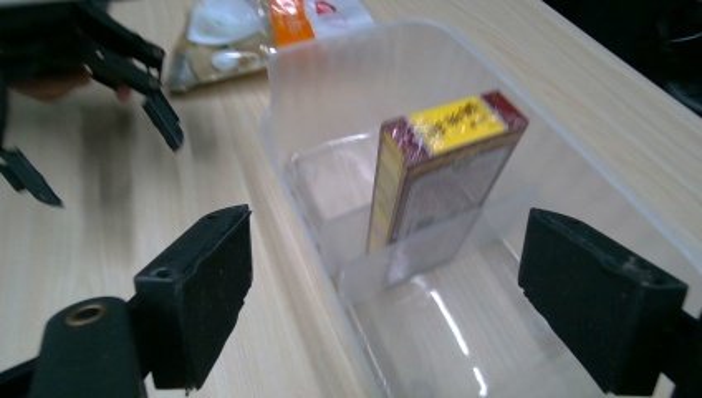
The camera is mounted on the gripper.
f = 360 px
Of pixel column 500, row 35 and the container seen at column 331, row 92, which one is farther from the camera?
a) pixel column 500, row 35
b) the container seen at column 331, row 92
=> a)
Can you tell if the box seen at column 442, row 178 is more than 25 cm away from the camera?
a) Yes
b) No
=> b)
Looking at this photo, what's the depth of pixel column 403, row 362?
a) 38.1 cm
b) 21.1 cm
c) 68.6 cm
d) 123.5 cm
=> b)
